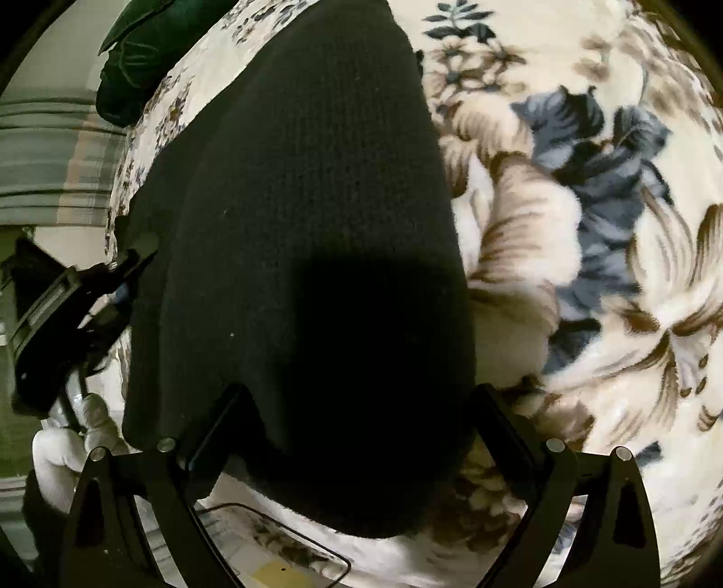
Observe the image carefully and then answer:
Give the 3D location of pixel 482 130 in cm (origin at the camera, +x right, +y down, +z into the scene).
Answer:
(5.6, -8.3, 10.5)

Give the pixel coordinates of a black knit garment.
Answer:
(298, 217)

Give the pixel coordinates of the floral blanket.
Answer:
(610, 226)

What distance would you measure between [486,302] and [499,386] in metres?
0.038

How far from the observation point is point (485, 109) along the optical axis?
0.103 meters

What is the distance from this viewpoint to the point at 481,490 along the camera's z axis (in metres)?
0.118

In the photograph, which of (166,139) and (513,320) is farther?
(166,139)

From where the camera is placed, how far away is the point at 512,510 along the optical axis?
0.349ft

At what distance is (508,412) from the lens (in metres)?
0.084

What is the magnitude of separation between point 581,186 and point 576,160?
1.3 cm

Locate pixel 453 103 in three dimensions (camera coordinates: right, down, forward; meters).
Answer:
(0.045, -0.103, 0.111)

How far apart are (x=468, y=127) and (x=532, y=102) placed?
3.7 centimetres

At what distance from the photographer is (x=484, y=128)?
0.105m

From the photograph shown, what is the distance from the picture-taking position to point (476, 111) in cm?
10.5

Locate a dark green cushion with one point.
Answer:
[136, 59]

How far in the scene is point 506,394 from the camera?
11.1 centimetres

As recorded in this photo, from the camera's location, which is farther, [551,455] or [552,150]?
[552,150]

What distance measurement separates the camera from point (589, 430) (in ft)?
0.290

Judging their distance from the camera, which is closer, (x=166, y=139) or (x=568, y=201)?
(x=568, y=201)

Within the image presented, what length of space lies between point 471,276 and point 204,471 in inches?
4.99
